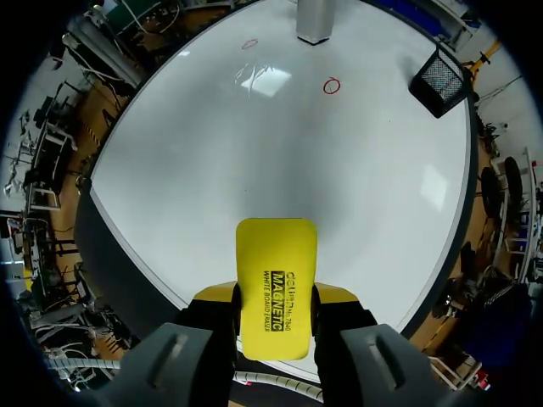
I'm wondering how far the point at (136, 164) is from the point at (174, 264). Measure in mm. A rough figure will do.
157
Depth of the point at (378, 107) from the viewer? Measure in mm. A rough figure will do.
183
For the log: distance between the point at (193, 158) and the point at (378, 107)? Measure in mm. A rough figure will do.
248
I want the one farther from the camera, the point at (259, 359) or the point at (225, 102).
point at (225, 102)
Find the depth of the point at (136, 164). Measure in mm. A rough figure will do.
200
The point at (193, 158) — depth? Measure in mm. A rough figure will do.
193
